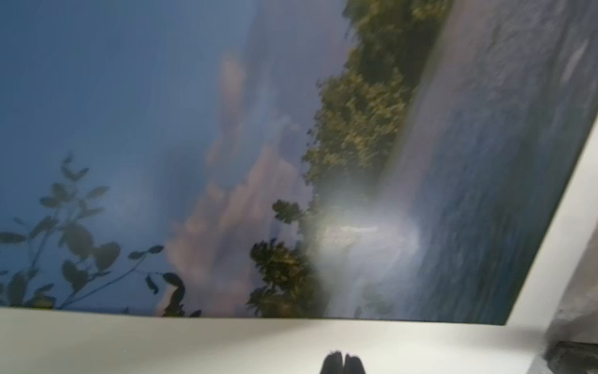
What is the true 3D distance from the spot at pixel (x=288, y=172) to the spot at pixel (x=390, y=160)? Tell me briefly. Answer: My estimate is 1.2in.
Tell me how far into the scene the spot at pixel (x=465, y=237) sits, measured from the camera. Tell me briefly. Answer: That's 4.4in.
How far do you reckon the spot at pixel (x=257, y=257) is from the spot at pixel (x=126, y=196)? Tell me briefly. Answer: Close to 1.5in.
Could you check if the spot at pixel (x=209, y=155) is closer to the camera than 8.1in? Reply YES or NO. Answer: YES
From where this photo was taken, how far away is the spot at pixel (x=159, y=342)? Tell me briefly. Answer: Close to 4.0in.
